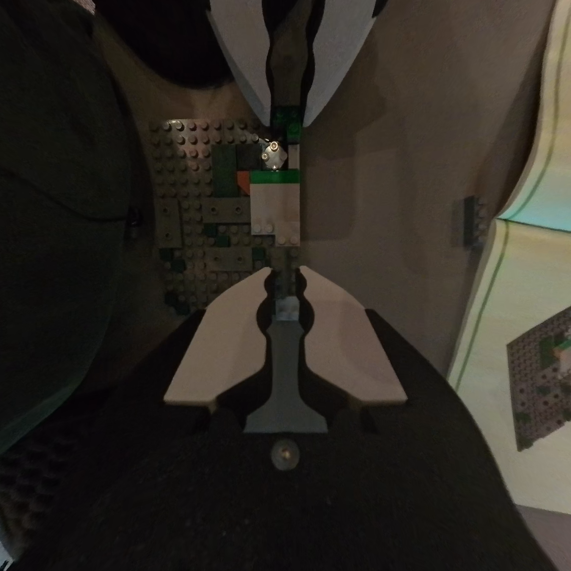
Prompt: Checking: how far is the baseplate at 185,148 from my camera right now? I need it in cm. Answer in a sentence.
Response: The depth is 15.7 cm.

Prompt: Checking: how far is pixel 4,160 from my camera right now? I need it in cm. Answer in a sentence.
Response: The depth is 9.8 cm.

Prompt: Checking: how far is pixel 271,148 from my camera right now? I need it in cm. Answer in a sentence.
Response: The depth is 14.9 cm.

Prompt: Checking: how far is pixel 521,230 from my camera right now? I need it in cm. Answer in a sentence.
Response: The depth is 15.7 cm.

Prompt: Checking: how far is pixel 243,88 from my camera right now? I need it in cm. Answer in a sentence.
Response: The depth is 12.6 cm.

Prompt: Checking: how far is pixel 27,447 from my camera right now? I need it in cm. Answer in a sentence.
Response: The depth is 17.3 cm.

